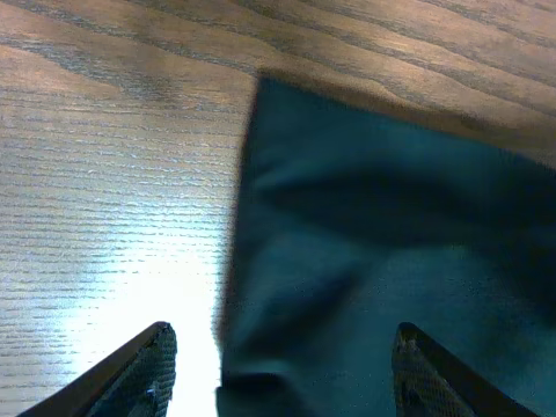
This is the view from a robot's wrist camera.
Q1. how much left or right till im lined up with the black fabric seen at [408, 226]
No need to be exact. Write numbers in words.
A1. Right seven centimetres

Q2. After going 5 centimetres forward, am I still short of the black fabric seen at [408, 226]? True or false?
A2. True

